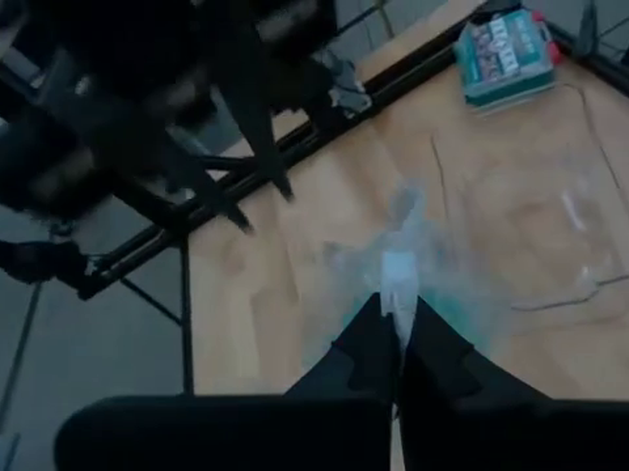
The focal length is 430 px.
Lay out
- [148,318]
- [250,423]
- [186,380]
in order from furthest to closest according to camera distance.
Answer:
[148,318] > [186,380] > [250,423]

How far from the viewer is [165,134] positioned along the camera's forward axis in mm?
199

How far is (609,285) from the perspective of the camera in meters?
0.415

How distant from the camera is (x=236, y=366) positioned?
2.058 ft

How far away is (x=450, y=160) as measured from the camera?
2.036 feet

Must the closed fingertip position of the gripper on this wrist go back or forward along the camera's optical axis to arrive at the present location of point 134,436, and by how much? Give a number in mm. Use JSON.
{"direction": "back", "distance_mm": 71}

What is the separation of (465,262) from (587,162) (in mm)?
195

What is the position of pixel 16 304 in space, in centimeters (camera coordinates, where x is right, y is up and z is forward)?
(-191.5, -44.4, 287.3)

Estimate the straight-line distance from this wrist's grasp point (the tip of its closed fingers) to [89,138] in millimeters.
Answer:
162

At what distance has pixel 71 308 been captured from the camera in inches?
97.79

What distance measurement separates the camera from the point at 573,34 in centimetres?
59.5

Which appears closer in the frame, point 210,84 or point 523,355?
point 210,84

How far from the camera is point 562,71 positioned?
594 mm

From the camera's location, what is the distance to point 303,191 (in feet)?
2.491

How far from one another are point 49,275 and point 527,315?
848mm

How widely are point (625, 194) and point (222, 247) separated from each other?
629 mm

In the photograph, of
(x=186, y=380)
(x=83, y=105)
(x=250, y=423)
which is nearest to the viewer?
(x=250, y=423)

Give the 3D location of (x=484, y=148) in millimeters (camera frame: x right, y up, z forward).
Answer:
(245, 126, 597)

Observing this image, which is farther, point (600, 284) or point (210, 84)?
point (600, 284)

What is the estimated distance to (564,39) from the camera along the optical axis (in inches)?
23.44

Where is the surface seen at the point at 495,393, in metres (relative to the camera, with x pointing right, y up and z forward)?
(0.025, -0.022, 0.056)

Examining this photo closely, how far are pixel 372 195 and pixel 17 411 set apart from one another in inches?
93.93

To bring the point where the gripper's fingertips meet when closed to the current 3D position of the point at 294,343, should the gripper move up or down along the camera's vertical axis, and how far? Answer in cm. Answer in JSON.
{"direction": "down", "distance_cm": 13.1}

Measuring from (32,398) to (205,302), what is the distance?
202.5 cm

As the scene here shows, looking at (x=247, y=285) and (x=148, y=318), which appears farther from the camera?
(x=148, y=318)

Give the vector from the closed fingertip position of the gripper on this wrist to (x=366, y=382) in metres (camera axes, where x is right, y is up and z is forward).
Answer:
(-0.012, -0.002, -0.047)

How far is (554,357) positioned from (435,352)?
41.8 cm
